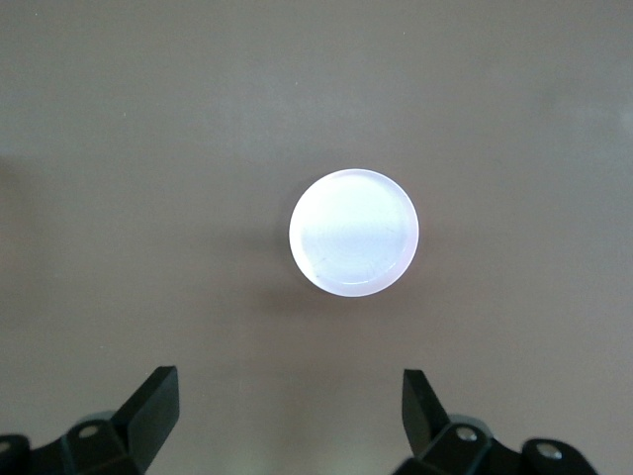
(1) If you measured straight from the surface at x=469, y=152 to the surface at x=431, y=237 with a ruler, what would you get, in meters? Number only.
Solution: 0.133
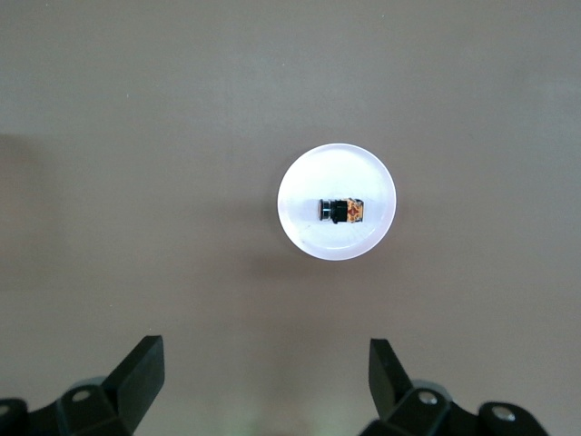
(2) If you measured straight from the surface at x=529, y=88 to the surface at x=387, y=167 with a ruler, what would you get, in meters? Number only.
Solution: 0.243
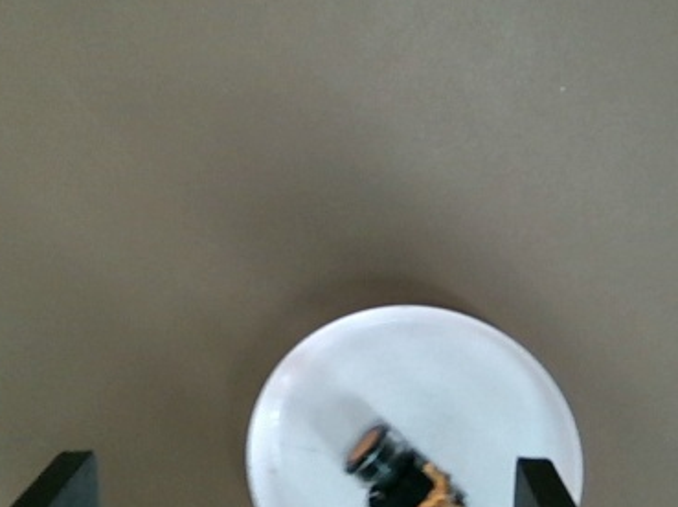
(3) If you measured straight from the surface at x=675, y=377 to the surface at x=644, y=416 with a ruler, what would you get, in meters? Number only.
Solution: 0.027
